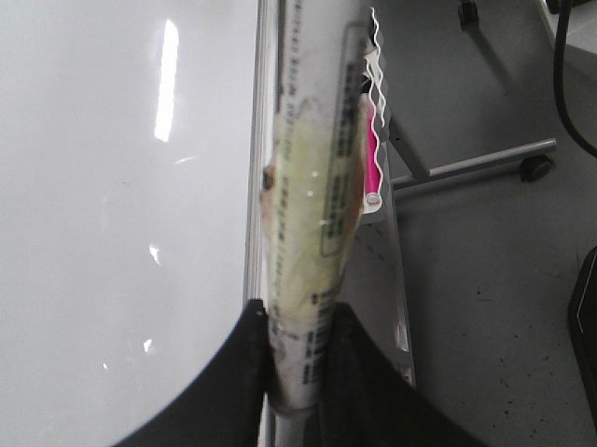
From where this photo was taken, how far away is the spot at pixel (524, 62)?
123.1 cm
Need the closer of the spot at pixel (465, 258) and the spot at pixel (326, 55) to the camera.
the spot at pixel (326, 55)
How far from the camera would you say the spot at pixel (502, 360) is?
99.1 cm
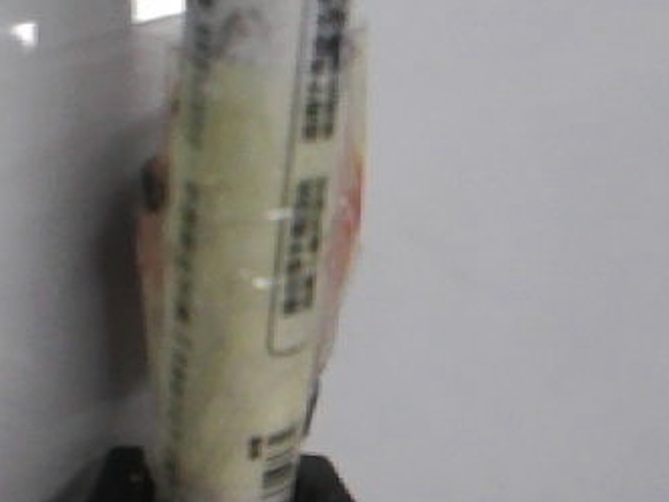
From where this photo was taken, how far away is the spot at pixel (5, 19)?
10.9 cm
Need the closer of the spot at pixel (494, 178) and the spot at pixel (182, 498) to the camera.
the spot at pixel (182, 498)
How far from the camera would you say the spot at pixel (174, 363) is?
8.7 cm
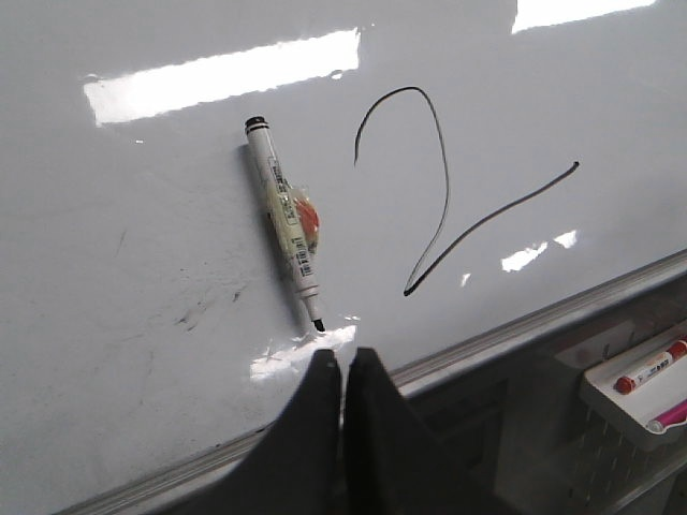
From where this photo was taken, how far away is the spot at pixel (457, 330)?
35.9 cm
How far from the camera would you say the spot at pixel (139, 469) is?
27.7 cm
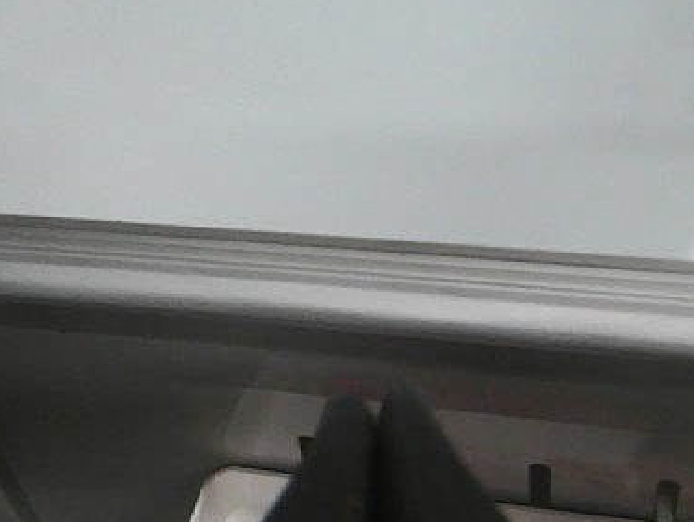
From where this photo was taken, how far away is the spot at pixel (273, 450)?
30.6 cm
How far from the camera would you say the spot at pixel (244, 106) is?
22.1 cm
